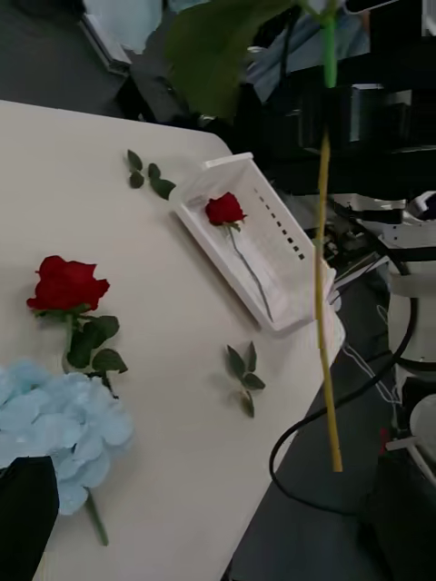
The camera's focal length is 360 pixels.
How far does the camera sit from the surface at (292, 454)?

Around 189.5cm.

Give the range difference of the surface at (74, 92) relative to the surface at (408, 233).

Depth difference is 172.5cm.

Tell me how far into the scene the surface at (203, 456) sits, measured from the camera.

Looks like 49.6cm.

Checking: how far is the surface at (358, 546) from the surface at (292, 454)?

Close to 63.0cm.

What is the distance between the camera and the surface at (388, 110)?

Maybe 15.6cm.

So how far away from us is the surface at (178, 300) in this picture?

61.4cm or so.

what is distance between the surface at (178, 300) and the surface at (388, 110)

Roughly 49.0cm.

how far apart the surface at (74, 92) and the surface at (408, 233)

227.3cm

